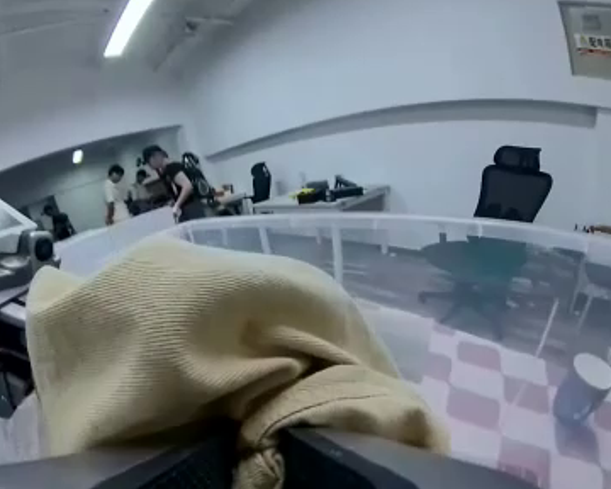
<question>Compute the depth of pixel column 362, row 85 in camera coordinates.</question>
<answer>92.8 in.</answer>
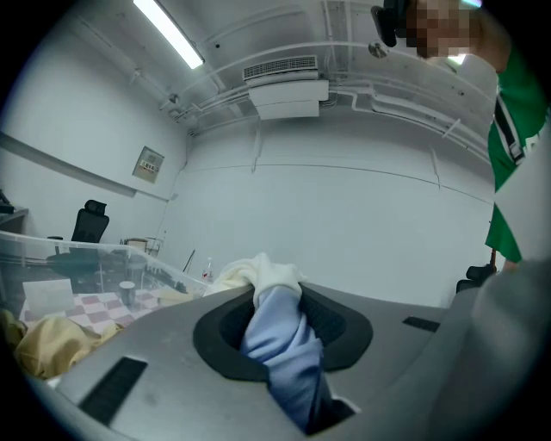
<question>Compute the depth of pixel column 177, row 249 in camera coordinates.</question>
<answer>77.2 in.</answer>
